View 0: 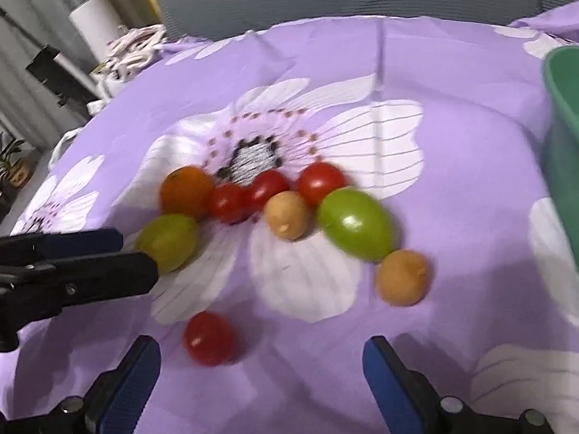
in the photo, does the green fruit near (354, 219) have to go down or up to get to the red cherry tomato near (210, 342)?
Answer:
down
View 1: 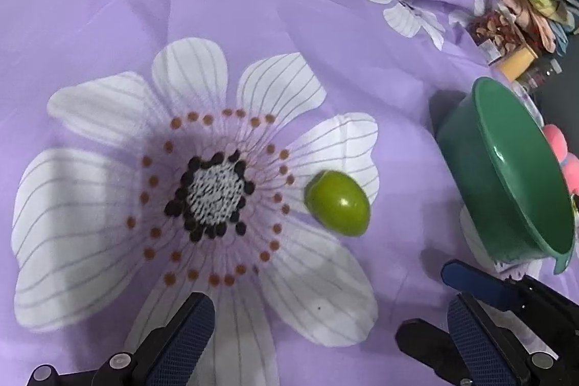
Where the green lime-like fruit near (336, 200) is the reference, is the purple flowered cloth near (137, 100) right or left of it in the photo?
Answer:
left
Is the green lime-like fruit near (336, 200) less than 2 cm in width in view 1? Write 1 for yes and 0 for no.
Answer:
0
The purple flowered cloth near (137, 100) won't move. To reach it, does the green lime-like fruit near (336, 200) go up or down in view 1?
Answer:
up
